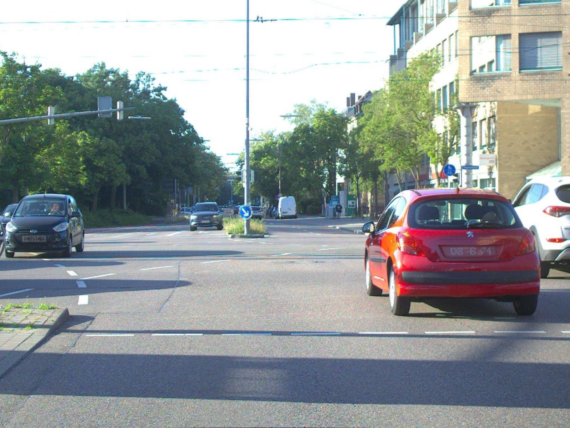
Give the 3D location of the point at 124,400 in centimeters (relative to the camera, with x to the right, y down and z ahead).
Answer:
(-116, 133, 879)

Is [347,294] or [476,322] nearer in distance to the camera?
[476,322]

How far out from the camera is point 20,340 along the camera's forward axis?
39.7ft

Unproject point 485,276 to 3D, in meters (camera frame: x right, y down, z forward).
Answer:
(2.13, 0.66, 13.03)

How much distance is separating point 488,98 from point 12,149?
101 feet

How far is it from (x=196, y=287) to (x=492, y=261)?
6.67 metres

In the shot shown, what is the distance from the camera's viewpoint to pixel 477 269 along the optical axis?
1311cm

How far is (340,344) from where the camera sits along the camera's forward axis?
11.9 m

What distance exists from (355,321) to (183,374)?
168 inches

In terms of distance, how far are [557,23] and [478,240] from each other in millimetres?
53687

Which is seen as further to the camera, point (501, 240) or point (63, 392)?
point (501, 240)

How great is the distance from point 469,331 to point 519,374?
9.41 ft

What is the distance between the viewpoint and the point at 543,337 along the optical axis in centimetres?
1251

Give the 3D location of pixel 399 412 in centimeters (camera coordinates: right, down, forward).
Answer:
(78, 135, 836)

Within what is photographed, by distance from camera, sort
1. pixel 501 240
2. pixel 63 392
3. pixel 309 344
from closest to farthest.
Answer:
pixel 63 392
pixel 309 344
pixel 501 240

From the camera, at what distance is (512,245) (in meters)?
13.1

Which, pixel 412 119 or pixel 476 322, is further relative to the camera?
pixel 412 119

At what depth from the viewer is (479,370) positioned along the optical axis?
10.3 metres

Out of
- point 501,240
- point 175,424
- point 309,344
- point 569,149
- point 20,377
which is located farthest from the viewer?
point 569,149

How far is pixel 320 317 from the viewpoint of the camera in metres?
14.2

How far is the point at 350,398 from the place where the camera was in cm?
890

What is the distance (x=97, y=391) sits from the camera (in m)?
9.18

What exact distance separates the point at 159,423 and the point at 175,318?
6390 millimetres
